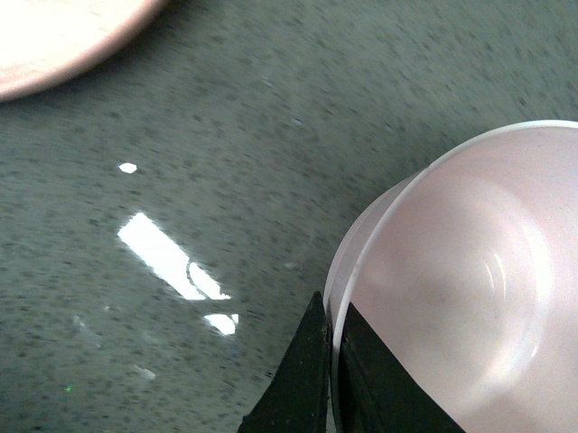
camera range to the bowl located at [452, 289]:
0.145 m
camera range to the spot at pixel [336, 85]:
0.161 m
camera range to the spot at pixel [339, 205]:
0.159 m
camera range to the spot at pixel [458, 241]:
0.142 m
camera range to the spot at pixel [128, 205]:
0.155 m
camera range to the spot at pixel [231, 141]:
0.158 m
